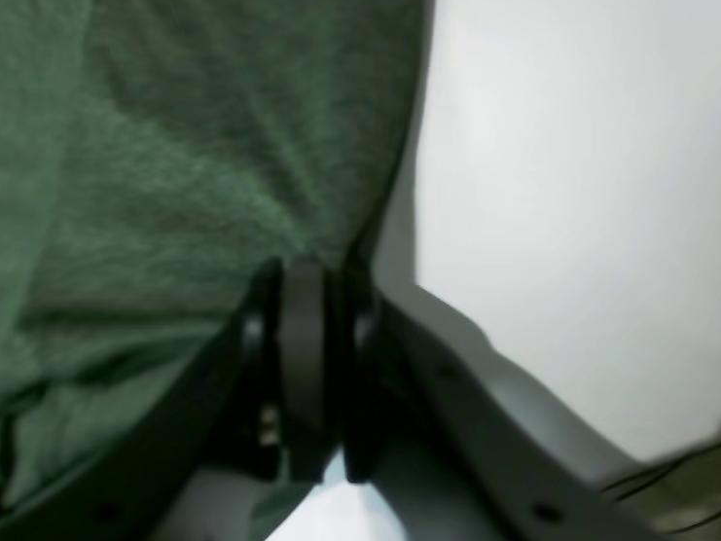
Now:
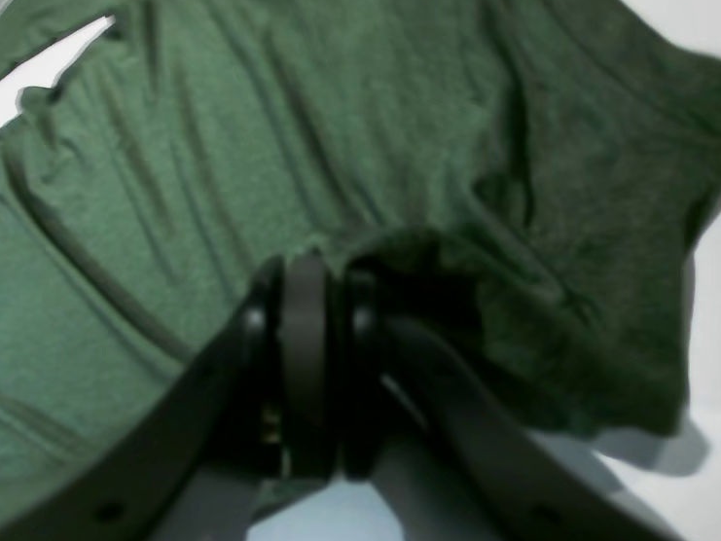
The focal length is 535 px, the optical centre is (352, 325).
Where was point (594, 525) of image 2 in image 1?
on the gripper
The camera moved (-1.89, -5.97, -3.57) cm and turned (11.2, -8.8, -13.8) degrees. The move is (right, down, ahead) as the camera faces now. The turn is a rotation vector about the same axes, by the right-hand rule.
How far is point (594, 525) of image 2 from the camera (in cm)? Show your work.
In image 1: it moves with the camera, so can't triangulate
Depth by eye ≈ 5.6 cm
